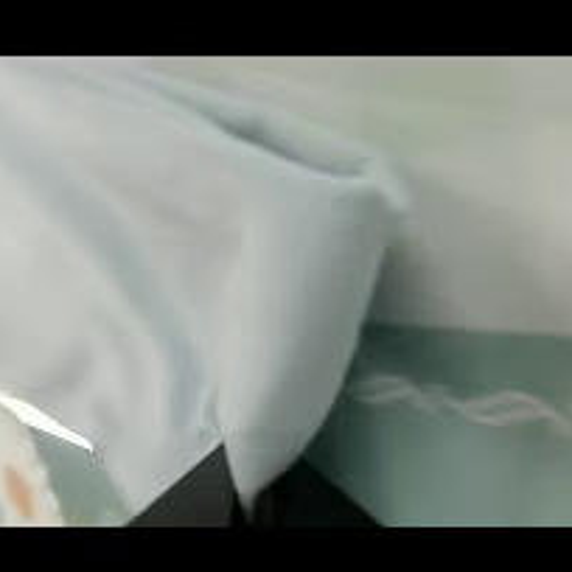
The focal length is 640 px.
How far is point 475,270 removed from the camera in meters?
0.154

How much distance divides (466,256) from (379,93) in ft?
0.147

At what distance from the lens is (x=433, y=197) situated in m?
0.157

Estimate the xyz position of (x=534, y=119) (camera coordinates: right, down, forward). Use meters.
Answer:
(0.050, -0.034, 0.138)

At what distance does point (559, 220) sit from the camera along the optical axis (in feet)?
0.455

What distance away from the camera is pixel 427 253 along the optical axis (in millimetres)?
162

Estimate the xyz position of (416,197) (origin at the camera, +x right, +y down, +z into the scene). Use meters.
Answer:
(0.031, -0.021, 0.160)

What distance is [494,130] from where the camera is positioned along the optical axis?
0.144m

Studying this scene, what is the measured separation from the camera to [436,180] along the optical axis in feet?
0.511

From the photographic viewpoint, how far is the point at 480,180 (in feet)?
0.487

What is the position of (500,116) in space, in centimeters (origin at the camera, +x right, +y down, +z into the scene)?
(4.5, -3.6, 14.3)

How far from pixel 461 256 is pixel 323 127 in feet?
0.164

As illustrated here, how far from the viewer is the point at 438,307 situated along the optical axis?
163mm

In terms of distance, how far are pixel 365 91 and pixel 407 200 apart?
0.095 feet

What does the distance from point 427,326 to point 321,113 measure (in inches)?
2.45

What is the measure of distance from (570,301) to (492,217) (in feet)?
0.081

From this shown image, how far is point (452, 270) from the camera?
158 mm

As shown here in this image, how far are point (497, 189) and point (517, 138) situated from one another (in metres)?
0.011
